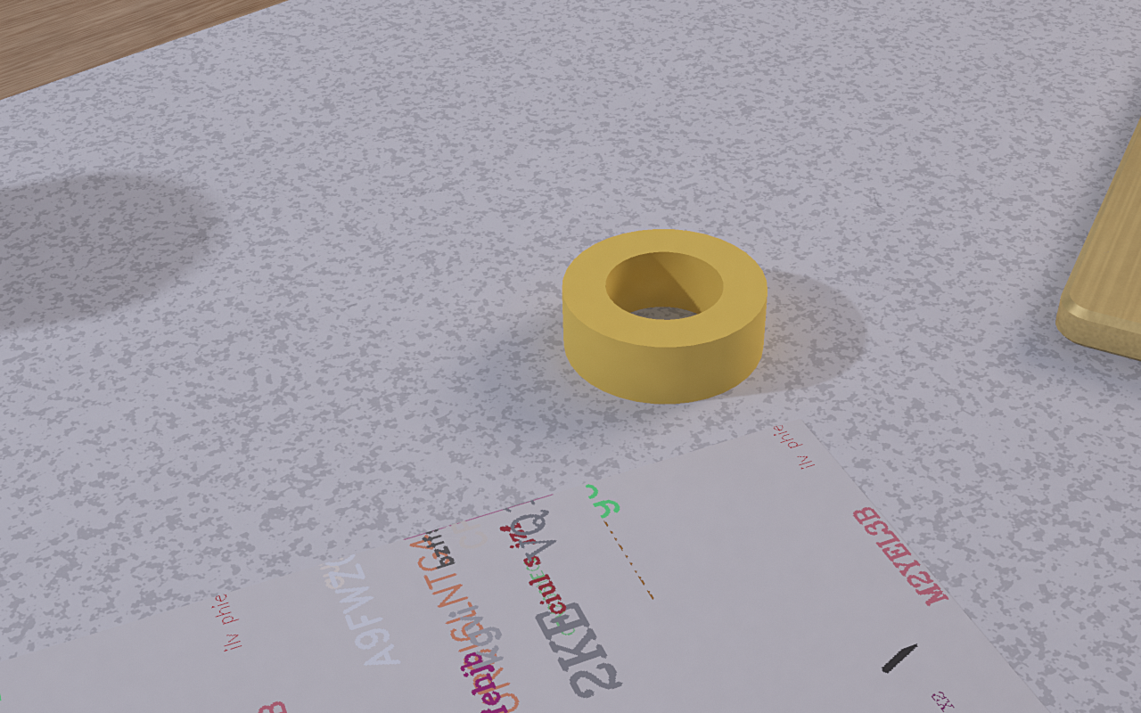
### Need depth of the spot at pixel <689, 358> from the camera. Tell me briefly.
Roughly 36.9 centimeters from the viewpoint.

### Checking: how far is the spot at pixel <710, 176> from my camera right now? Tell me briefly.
It's 46.9 centimeters away.

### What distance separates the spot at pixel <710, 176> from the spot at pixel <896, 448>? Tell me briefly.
The distance is about 13.9 centimeters.

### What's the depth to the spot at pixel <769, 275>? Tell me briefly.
Close to 42.4 centimeters.

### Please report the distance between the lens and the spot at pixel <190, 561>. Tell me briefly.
33.7 centimeters.

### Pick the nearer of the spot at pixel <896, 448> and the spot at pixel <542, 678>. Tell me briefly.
It's the spot at pixel <542, 678>.

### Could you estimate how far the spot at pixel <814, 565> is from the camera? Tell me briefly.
Looks like 33.1 centimeters.

